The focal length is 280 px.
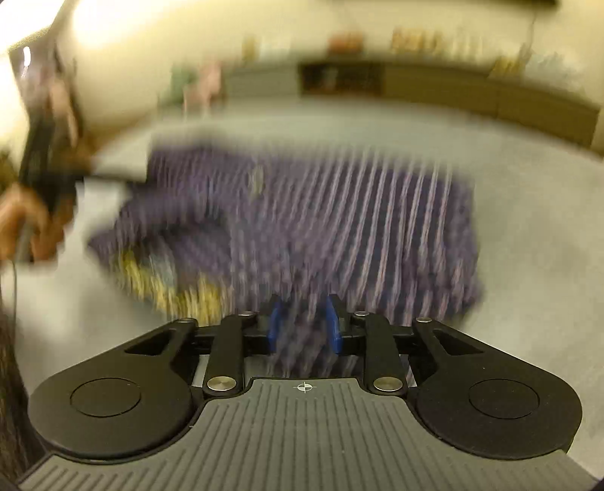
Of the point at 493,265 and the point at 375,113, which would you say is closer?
the point at 493,265

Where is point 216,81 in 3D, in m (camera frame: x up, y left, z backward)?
(1.196, 0.660, -1.716)

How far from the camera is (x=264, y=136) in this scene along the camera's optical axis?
45.2cm

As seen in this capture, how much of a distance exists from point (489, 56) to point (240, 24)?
159.9 cm

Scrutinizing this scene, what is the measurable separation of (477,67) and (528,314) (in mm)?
1389

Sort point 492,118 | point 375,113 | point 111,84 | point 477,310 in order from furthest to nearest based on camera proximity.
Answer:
point 111,84 → point 492,118 → point 375,113 → point 477,310

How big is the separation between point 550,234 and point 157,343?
13.88 inches

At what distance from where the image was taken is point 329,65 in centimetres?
139.9

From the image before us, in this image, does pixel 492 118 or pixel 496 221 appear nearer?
pixel 496 221

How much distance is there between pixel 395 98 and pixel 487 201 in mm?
1158

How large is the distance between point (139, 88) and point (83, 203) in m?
2.672

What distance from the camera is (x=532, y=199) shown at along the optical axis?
0.269 metres

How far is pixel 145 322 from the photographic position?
212 millimetres

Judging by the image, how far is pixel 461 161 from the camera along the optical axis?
33.9 cm

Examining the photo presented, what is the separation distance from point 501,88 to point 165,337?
4.689 ft

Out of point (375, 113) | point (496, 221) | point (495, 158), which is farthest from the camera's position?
point (375, 113)

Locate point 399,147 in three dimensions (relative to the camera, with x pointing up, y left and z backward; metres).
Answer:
(0.144, -0.131, -0.376)

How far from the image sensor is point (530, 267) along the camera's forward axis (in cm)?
20.5

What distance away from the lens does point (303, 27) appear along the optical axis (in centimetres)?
137.9

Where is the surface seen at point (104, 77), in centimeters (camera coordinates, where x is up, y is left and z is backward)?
(199.1, 239.1, -223.0)

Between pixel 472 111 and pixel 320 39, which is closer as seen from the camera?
pixel 472 111

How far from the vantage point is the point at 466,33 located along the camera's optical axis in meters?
0.983

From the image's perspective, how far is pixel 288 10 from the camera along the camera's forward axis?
131.5 centimetres
